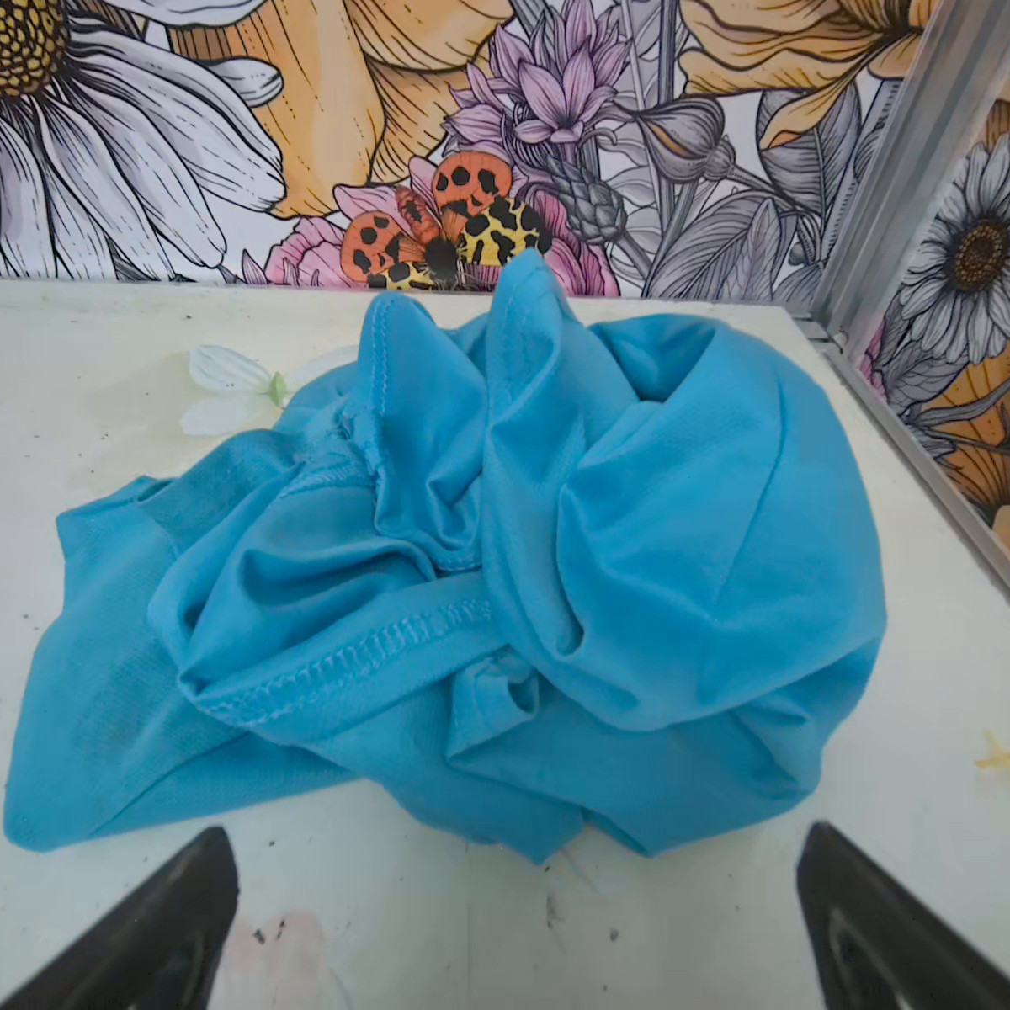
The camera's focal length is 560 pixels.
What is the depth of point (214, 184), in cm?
37.9
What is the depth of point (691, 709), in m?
0.138
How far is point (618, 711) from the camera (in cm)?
13.2
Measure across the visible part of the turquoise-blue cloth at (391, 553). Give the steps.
Actual span ≈ 29.0 cm
Opposite edges: (63, 546), (880, 565)
Span in the image = sqrt((880 - 63)^2 + (565 - 546)^2) = 817 px
